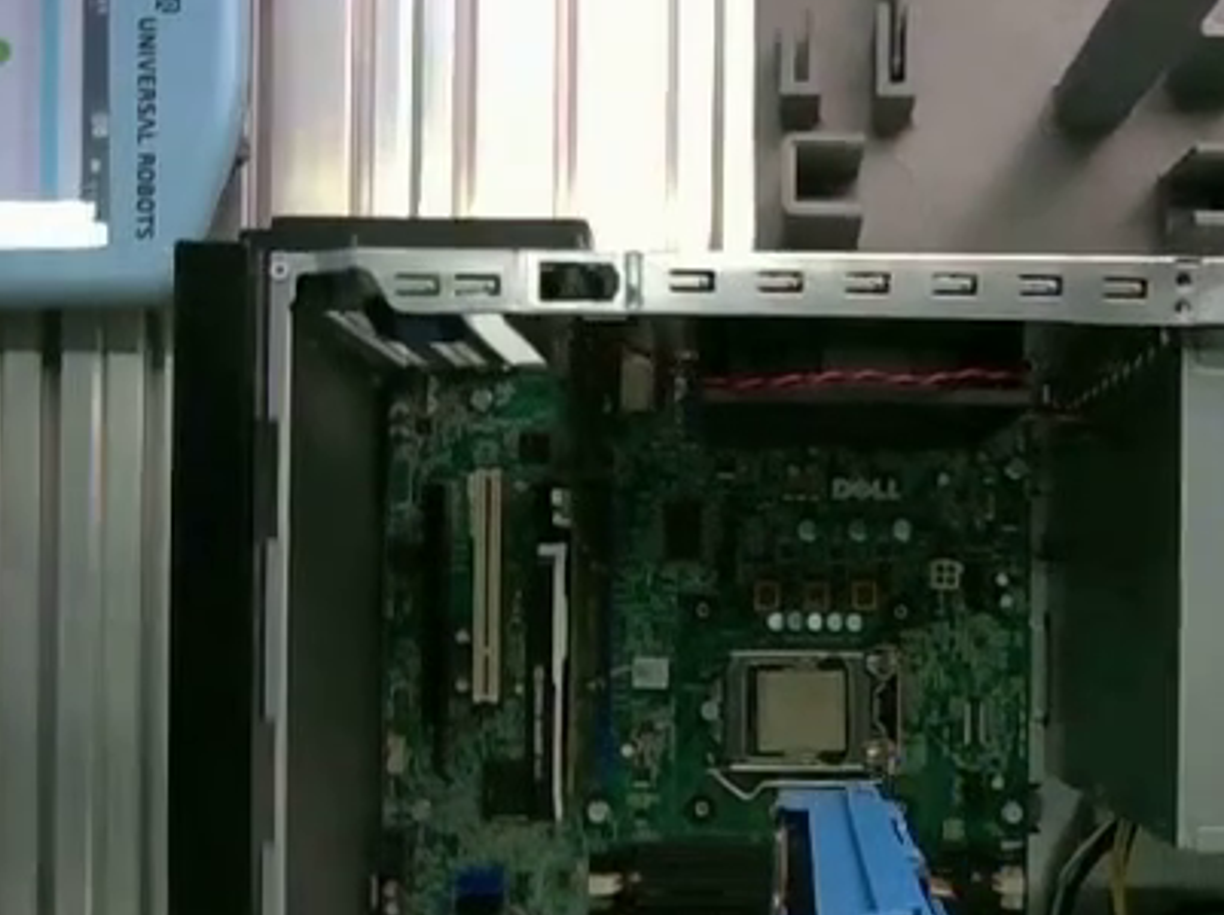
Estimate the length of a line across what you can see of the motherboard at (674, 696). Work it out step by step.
Real size ≈ 24.3 cm
Edge pixels: (386, 691), (1030, 703)
Size in pixels = √((1030 - 386)² + (703 - 691)²) = 644 px
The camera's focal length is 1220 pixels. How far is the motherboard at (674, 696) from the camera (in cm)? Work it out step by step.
Distance from the camera = focal length · real size / size in pixels = 1220 · 24.3 / 644 = 46.0 cm
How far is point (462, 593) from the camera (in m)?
0.450
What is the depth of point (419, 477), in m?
0.455
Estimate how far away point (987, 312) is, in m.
0.305
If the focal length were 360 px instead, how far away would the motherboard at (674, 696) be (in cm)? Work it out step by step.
Distance from the camera = focal length · real size / size in pixels = 360 · 24.3 / 644 = 13.6 cm
